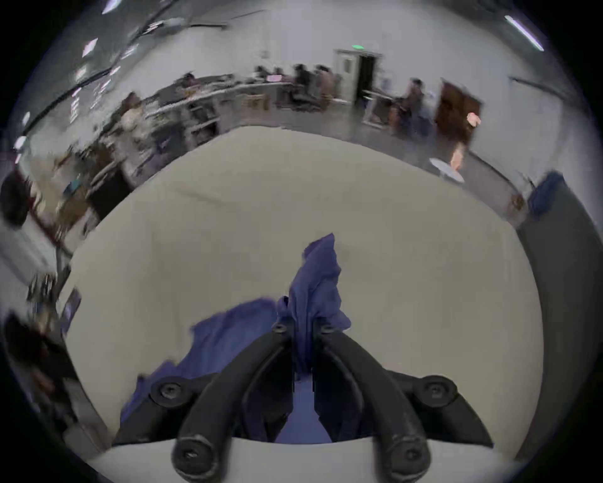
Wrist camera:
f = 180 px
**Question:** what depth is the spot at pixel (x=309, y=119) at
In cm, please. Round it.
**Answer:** approx. 312 cm

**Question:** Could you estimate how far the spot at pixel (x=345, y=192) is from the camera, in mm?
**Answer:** approx. 574 mm

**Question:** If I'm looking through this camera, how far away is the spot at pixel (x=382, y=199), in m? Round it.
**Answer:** approx. 0.57 m

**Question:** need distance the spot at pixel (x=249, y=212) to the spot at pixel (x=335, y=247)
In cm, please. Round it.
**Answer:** approx. 25 cm

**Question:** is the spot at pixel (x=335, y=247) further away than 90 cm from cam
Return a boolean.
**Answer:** false

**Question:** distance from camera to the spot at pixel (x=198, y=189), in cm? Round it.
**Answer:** approx. 55 cm

